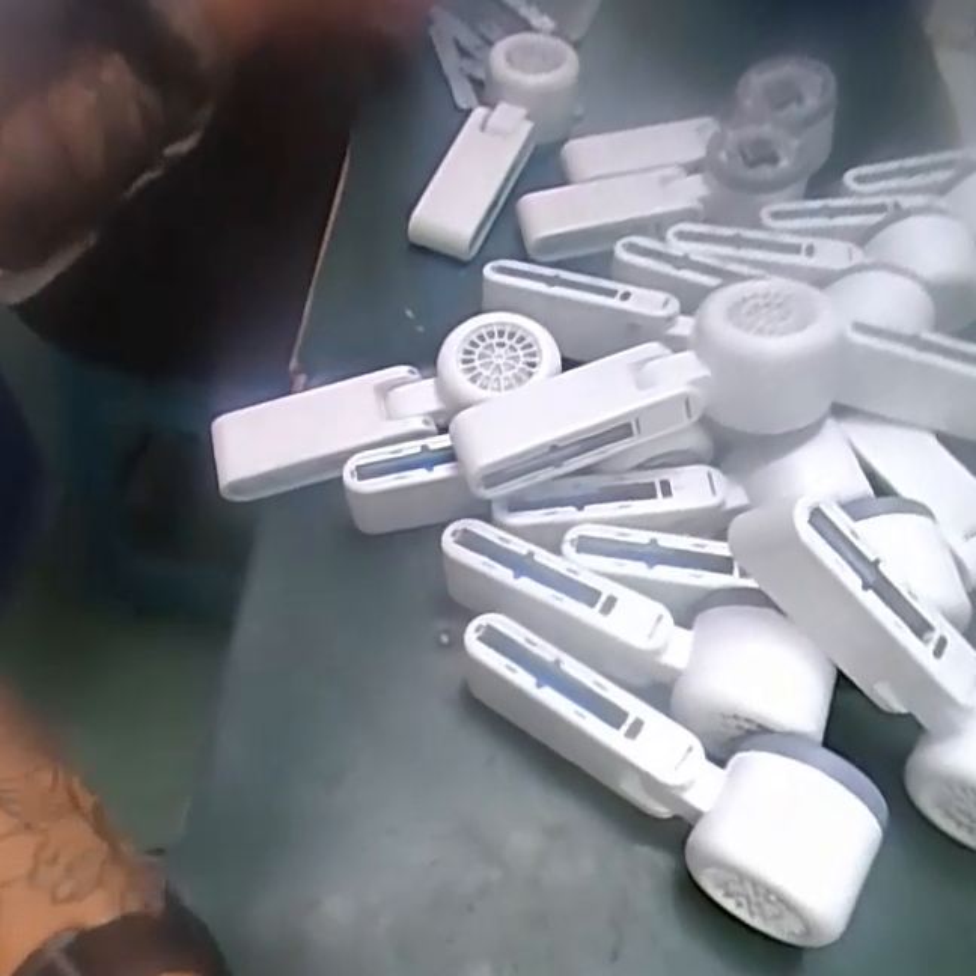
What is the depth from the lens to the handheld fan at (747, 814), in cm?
36.6
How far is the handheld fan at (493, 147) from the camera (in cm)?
56.5
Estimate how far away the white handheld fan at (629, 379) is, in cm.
41.8
